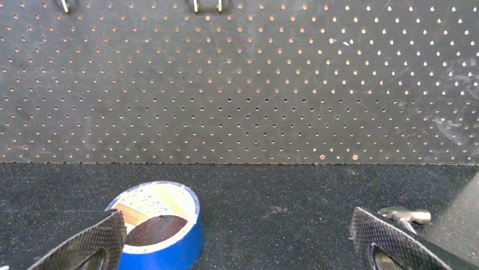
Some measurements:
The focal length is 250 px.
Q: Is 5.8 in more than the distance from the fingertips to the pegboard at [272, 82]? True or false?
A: False.
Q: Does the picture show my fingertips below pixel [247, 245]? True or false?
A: False.
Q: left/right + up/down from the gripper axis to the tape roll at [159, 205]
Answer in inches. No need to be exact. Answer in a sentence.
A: Shift 4 in left and 5 in down.
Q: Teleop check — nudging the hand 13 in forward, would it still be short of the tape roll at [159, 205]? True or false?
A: False.
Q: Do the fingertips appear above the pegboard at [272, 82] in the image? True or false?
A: False.
